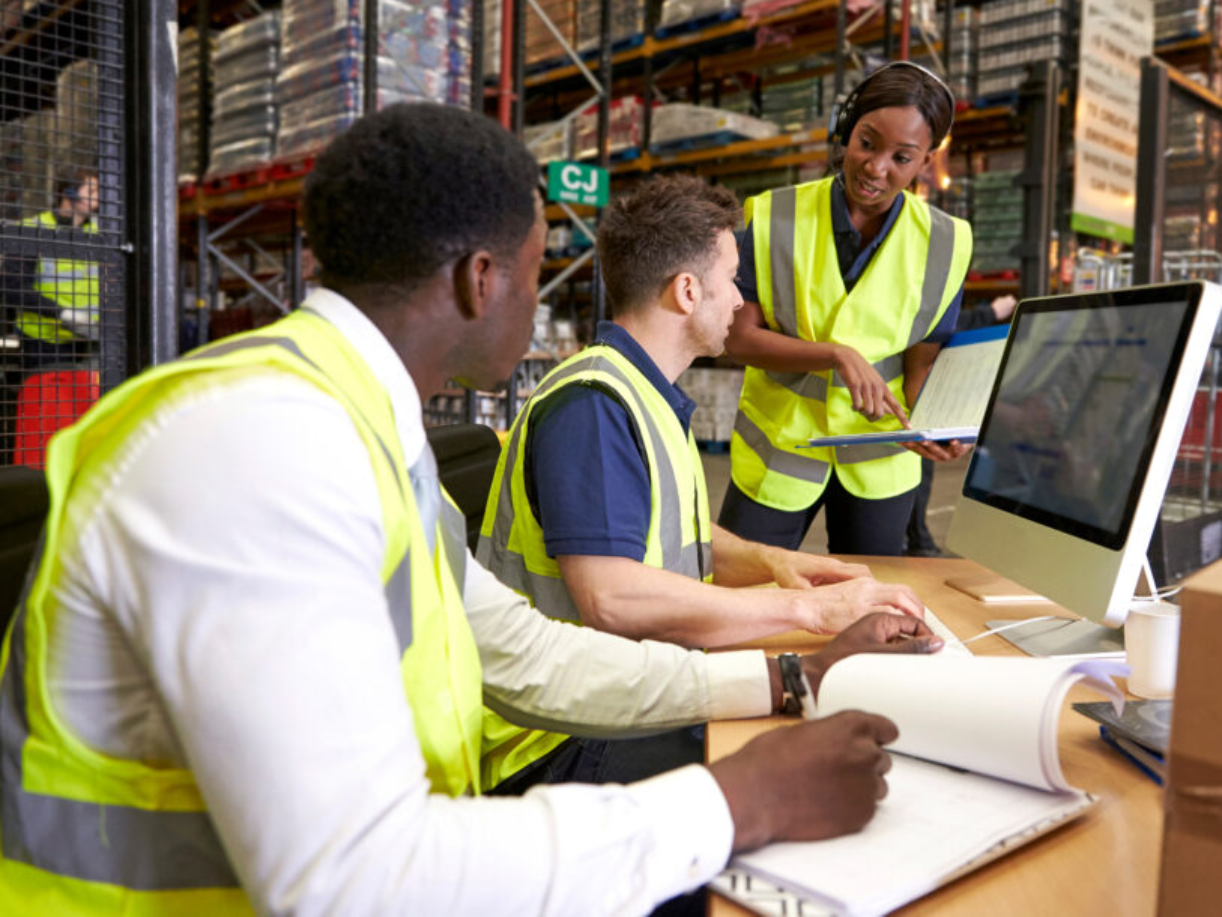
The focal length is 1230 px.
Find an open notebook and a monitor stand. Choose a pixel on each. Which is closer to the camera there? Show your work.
Open notebook: pixel (946, 393), depth ≈ 179.7 cm
Monitor stand: pixel (1069, 633), depth ≈ 136.5 cm
Compare the depths: 136.5 < 179.7
Answer: monitor stand
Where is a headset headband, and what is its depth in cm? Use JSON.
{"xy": [848, 107], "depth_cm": 201.9}
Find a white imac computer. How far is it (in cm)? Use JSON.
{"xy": [1082, 451], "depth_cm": 129.7}
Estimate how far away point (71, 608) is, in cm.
77.9
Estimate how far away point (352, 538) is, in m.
0.778
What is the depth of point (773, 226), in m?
2.039
